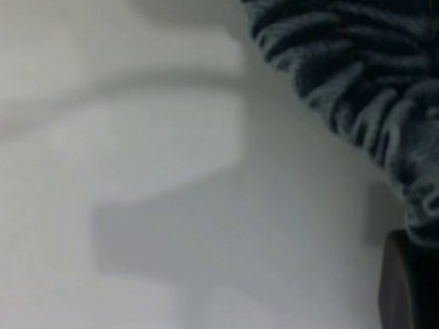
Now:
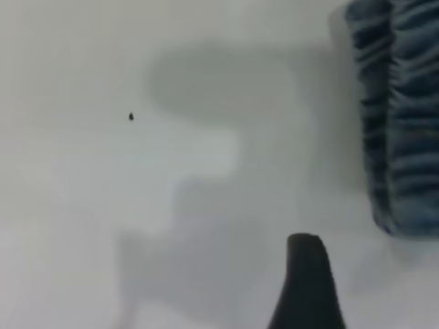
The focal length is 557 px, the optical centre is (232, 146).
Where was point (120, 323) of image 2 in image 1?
out of view
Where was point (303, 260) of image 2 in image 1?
on the gripper
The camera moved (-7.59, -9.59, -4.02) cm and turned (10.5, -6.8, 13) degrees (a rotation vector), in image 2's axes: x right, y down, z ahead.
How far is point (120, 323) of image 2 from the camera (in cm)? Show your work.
In image 1: out of view, so can't triangulate
Depth ≈ 22.1 cm
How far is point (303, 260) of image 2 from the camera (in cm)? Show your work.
In image 1: it moves with the camera, so can't triangulate
Depth ≈ 11.1 cm
